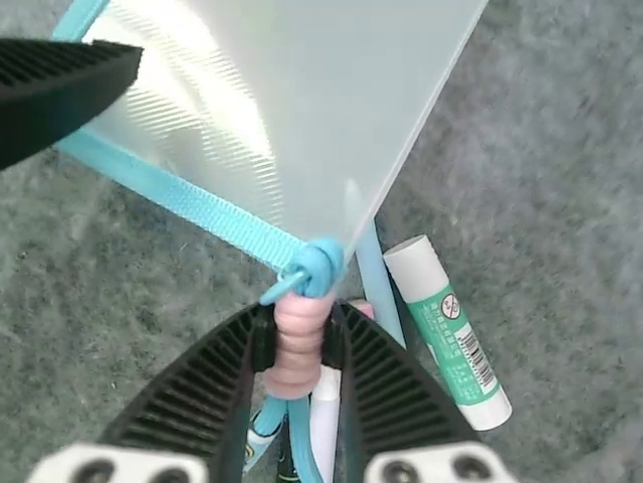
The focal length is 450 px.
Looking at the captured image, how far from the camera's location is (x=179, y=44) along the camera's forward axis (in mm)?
188

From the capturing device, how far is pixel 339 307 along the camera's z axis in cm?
13.0

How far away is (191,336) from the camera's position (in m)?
0.19

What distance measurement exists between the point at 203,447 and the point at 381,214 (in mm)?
131

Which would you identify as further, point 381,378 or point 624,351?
point 624,351

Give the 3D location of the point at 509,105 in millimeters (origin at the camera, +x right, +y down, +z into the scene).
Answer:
(77, -59, 196)

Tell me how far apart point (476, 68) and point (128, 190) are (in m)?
0.16

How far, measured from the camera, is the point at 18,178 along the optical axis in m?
0.18

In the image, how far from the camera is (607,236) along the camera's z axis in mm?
200

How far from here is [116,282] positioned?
18.8 cm

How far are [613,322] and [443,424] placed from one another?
154 millimetres

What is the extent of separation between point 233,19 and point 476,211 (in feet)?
0.43

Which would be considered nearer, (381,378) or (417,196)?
(381,378)

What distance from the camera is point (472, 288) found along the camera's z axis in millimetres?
197

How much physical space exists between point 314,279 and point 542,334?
128 millimetres

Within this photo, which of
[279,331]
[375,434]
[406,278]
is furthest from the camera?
[406,278]

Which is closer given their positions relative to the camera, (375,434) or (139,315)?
(375,434)

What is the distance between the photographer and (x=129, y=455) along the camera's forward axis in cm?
7.3

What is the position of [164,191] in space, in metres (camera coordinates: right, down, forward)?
(-0.060, -0.018, 0.164)

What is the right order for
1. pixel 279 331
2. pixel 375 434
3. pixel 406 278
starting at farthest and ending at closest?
pixel 406 278 → pixel 279 331 → pixel 375 434

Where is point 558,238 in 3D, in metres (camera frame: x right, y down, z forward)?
(0.099, -0.001, 0.199)

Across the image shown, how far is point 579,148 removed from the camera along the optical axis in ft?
0.65

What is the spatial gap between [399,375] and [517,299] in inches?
4.70
